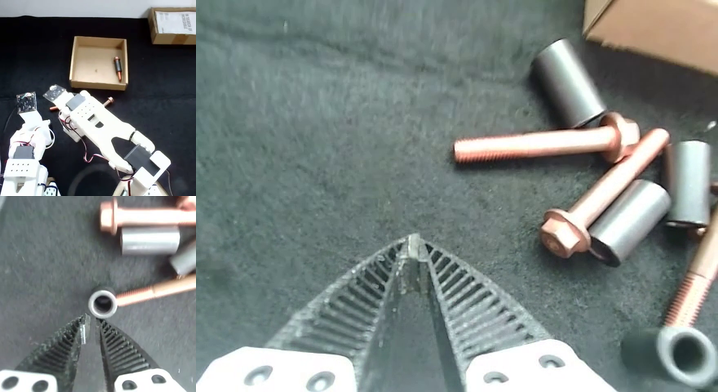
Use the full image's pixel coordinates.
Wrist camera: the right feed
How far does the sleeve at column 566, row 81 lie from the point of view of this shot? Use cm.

15.3 centimetres.

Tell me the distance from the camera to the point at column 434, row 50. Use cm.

16.1 centimetres.

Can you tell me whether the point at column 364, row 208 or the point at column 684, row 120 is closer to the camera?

The point at column 364, row 208.

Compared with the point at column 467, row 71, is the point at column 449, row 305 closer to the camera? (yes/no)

Yes.

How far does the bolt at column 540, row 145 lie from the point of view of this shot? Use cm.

15.1 centimetres.

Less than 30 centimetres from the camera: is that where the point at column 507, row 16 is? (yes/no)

Yes.

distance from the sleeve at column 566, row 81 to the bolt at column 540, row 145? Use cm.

2.9 centimetres.

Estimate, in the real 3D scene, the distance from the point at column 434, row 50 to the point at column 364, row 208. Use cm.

7.5 centimetres.

